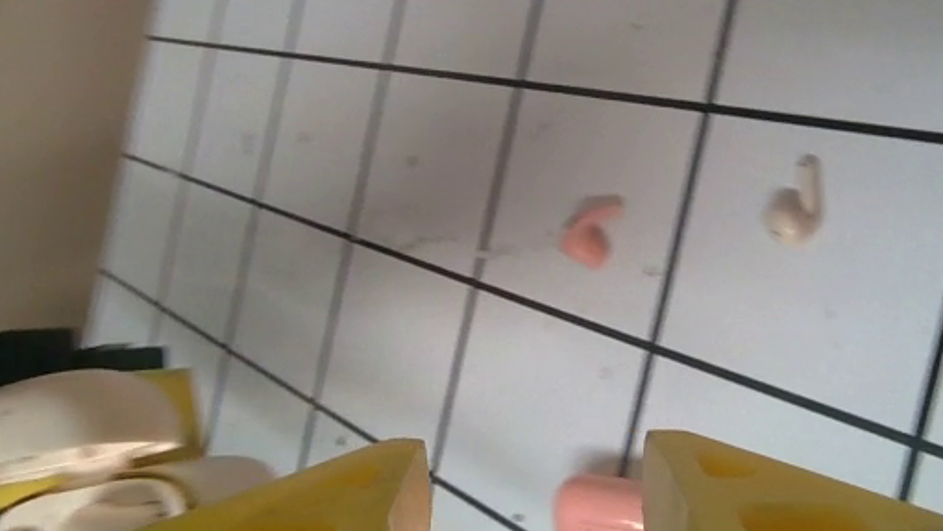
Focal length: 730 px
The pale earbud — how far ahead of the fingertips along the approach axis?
Approx. 0.174 metres.
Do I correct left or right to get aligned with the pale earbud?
Right.
